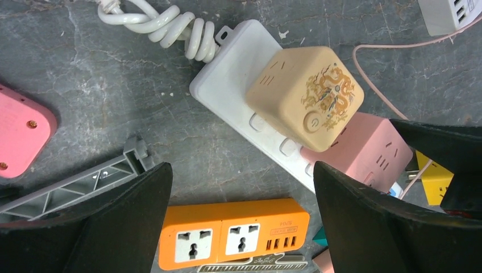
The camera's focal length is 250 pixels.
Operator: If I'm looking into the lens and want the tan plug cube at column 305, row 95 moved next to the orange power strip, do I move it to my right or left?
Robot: right
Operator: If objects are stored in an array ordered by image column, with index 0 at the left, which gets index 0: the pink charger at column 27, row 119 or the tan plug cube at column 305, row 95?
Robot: the pink charger
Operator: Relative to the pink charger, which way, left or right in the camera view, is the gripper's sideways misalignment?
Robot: right
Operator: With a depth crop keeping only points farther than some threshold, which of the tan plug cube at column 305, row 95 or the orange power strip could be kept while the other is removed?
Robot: the orange power strip
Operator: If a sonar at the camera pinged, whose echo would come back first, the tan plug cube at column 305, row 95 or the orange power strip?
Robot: the tan plug cube
